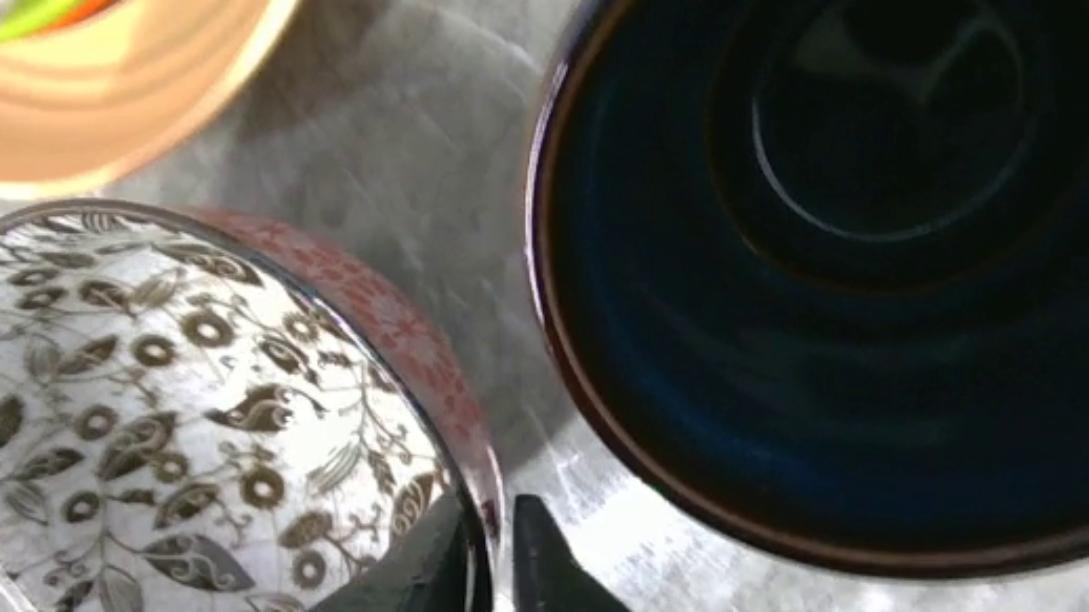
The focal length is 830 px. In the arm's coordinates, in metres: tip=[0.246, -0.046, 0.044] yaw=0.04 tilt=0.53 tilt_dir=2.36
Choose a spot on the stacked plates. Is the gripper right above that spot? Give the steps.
Stacked plates: at (83, 80)
Where the gripper would land: (559, 423)
Offset right in the picture ≈ -0.096 m
Offset up in the picture ≈ 0.068 m
Picture right, in the arm's axes = (cos(yaw), sin(yaw)) = (cos(0.04), sin(0.04)) = (0.999, 0.040)
Picture up, in the arm's axes = (-sin(yaw), cos(yaw)) = (-0.040, 0.999)
Move = offset right · picture right + offset up · picture up = -0.096 · (0.999, 0.040) + 0.068 · (-0.040, 0.999) = (-0.099, 0.064) m
Goal = tip + move = (0.246, -0.046) + (-0.099, 0.064) = (0.147, 0.018) m
Length of the move = √((-0.099)² + 0.064²) = 0.118 m
Lined up (within 0.02 m)? 0.118 ≥ 0.02, so no
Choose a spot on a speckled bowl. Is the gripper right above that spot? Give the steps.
Speckled bowl: at (169, 436)
Where the gripper would land: (559, 423)
Offset right in the picture ≈ -0.088 m
Offset up in the picture ≈ -0.009 m
Picture right, in the arm's axes = (cos(yaw), sin(yaw)) = (cos(0.04), sin(0.04)) = (0.999, 0.040)
Picture up, in the arm's axes = (-sin(yaw), cos(yaw)) = (-0.040, 0.999)
Move = offset right · picture right + offset up · picture up = -0.088 · (0.999, 0.040) + (-0.009) · (-0.040, 0.999) = (-0.088, -0.013) m
Goal = tip + move = (0.246, -0.046) + (-0.088, -0.013) = (0.158, -0.059) m
Length of the move = √((-0.088)² + (-0.013)²) = 0.089 m
Lined up (within 0.02 m)? 0.089 ≥ 0.02, so no
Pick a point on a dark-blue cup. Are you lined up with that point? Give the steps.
Dark-blue cup: at (863, 228)
Where the gripper would land: (559, 423)
Offset right in the picture ≈ 0.054 m
Offset up in the picture ≈ 0.051 m
Picture right, in the arm's axes = (cos(yaw), sin(yaw)) = (cos(0.04), sin(0.04)) = (0.999, 0.040)
Picture up, in the arm's axes = (-sin(yaw), cos(yaw)) = (-0.040, 0.999)
Move = offset right · picture right + offset up · picture up = 0.054 · (0.999, 0.040) + 0.051 · (-0.040, 0.999) = (0.052, 0.053) m
Goal = tip + move = (0.246, -0.046) + (0.052, 0.053) = (0.298, 0.007) m
Length of the move = √(0.052² + 0.053²) = 0.074 m
Lined up (within 0.02 m)? 0.074 ≥ 0.02, so no
